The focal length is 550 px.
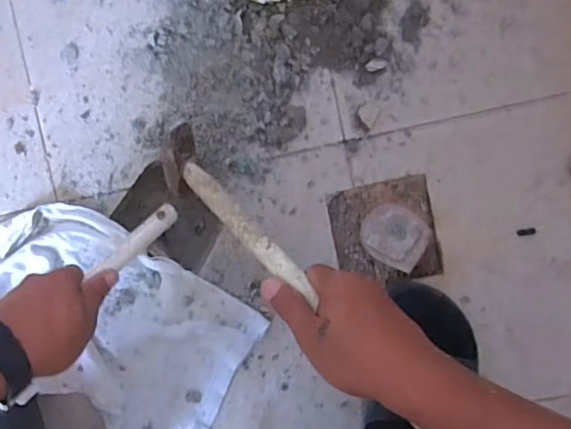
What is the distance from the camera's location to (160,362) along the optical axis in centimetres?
55.9

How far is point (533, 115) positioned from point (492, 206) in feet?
0.325

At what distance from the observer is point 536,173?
59.1cm

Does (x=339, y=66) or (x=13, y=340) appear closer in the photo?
(x=13, y=340)

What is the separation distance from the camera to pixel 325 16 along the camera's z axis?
1.756 ft

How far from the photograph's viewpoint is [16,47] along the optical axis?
51.6 cm

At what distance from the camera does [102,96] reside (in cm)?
52.8

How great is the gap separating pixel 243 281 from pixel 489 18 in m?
0.360

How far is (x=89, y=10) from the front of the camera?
0.518 meters

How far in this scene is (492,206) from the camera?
0.589 meters

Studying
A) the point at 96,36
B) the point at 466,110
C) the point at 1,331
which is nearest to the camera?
the point at 1,331

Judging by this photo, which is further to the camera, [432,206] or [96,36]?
[432,206]

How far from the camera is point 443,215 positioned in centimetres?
58.4

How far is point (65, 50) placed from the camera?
0.519m

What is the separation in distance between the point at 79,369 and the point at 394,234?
34.2 cm

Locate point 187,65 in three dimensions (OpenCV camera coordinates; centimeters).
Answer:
(-9.9, -15.0, 53.2)

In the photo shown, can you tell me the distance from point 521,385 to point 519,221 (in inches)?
6.68

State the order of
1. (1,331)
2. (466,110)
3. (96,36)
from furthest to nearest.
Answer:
(466,110)
(96,36)
(1,331)

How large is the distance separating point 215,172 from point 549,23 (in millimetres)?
365

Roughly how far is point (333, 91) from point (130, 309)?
0.305m

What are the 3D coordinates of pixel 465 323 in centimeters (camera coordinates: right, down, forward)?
(17.3, 10.5, 57.7)

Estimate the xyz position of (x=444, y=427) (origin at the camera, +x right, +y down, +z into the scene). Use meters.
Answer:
(0.096, 0.132, 0.368)
